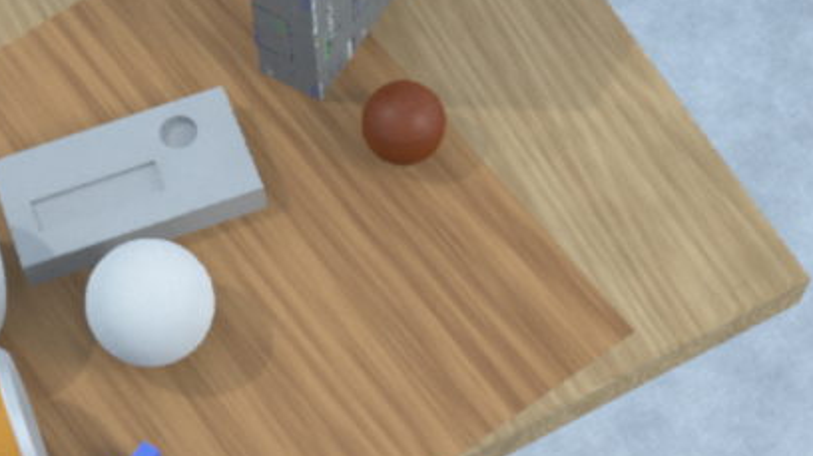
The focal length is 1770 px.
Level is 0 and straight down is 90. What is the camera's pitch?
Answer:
62 degrees
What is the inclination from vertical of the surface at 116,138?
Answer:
90 degrees
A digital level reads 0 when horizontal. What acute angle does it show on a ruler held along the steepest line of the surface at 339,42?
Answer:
90 degrees
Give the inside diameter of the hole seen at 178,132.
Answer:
1.8cm
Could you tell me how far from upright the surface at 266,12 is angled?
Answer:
0 degrees
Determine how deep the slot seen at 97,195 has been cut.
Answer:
0.3cm
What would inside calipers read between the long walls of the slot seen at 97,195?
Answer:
1.7cm
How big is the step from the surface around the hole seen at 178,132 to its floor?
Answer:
0.6cm
